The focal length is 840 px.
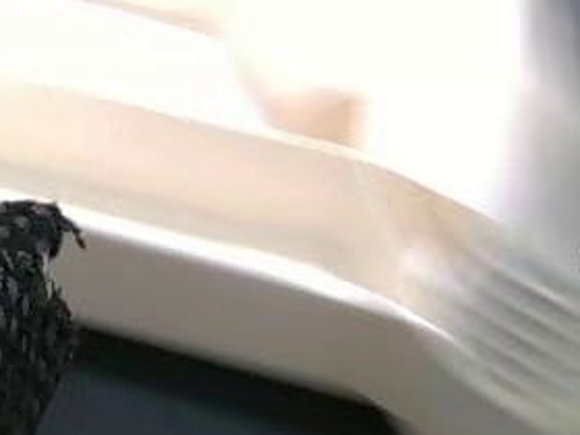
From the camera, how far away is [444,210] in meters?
0.17

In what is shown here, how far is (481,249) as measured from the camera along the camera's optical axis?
6.75 inches

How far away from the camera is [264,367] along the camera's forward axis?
0.19m

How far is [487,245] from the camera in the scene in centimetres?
17.1

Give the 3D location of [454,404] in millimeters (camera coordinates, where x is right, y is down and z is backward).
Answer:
(34, 39, -178)

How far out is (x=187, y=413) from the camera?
0.21 metres

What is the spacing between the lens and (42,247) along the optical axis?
0.297 ft

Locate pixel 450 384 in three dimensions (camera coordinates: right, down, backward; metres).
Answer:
(0.033, 0.034, -0.175)

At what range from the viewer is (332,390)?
0.20 meters

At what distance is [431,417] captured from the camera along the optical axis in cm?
18.4

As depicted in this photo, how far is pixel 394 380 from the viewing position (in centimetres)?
18.2
